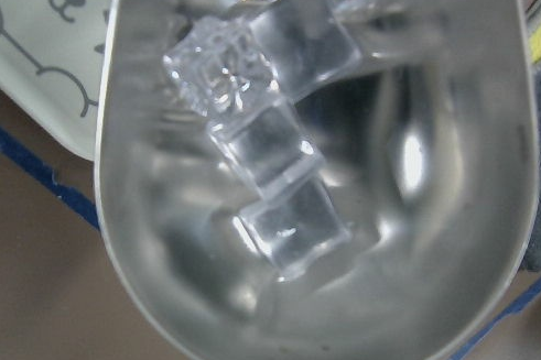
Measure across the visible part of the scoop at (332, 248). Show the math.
True span ≈ 9.2 cm
Endpoints: (107, 248), (523, 248)
Apparent span = 523 − 107 = 416 px
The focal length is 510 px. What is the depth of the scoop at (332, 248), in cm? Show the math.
Depth = focal length × true span ÷ apparent span = 510 × 9.2 ÷ 416 = 11.3 cm
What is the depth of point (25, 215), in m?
0.26
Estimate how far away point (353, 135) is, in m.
0.13
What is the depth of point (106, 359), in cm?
29.7
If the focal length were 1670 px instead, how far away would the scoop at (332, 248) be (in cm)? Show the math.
Depth = focal length × true span ÷ apparent span = 1670 × 9.2 ÷ 416 = 36.9 cm
